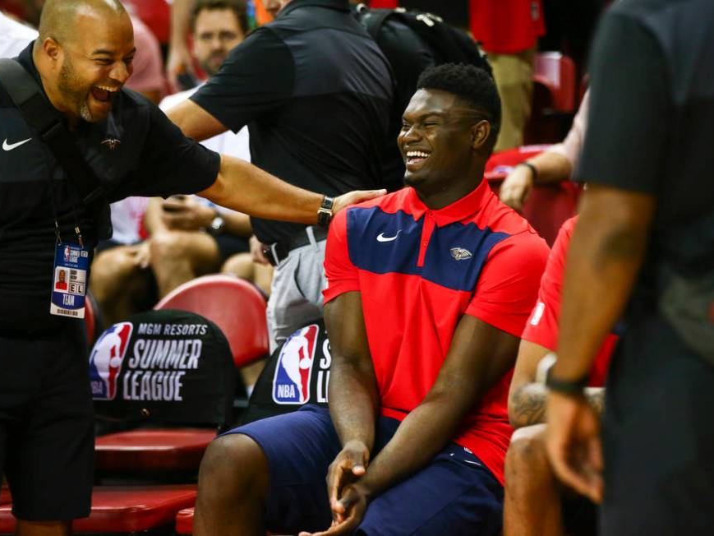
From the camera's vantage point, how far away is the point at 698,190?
3125 mm

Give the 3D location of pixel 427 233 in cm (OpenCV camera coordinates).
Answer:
(21, -10, 648)

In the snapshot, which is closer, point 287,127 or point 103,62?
point 103,62

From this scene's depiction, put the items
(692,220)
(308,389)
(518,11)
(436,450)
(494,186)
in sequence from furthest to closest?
(518,11)
(494,186)
(308,389)
(436,450)
(692,220)

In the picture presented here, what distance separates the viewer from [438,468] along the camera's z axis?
5941 millimetres

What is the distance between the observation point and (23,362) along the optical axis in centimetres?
618

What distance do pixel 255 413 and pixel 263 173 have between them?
82 cm

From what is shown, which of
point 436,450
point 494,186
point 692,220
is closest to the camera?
point 692,220

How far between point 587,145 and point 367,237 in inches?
134

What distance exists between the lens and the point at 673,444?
308 cm

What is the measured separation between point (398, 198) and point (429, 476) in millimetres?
1188

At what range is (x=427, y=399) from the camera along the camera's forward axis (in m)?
6.03

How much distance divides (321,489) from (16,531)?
1.02 metres

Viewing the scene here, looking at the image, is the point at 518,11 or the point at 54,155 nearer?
the point at 54,155

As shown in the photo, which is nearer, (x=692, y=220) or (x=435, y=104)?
(x=692, y=220)

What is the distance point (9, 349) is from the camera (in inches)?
242

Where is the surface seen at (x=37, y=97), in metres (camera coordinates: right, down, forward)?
(-0.87, -0.46, 6.02)

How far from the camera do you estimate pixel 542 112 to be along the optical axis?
40.3ft

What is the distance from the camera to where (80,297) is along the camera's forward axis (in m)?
6.33

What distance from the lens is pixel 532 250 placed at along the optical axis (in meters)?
6.30

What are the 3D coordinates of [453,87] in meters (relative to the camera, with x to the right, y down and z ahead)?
(0.30, -0.55, 6.80)

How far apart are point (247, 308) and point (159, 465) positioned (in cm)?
94

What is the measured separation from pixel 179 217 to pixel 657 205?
7.33 meters
